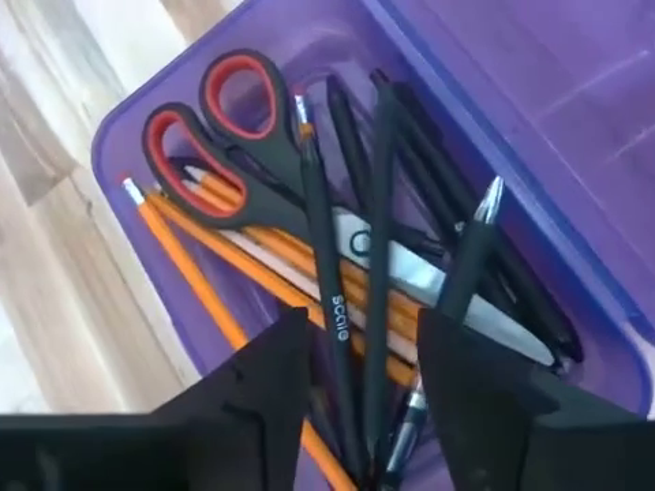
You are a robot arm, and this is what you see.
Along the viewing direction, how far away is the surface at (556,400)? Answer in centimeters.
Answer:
Roughly 6.3 centimeters.
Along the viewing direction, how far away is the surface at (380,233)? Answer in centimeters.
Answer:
Roughly 17.7 centimeters.
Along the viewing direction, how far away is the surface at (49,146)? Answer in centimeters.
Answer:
Roughly 25.4 centimeters.
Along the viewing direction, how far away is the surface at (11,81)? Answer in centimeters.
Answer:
Roughly 26.5 centimeters.
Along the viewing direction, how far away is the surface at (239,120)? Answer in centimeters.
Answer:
Roughly 21.9 centimeters.
